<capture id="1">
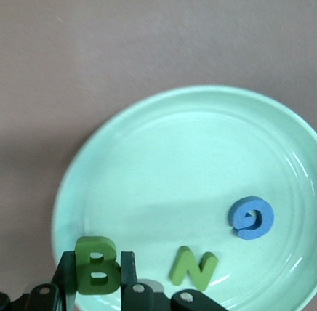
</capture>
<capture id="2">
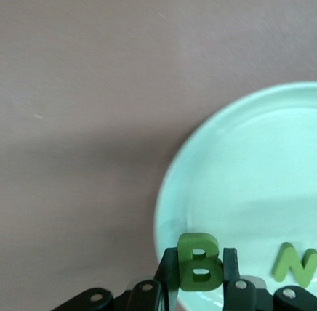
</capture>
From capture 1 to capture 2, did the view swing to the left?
yes
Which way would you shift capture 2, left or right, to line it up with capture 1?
left
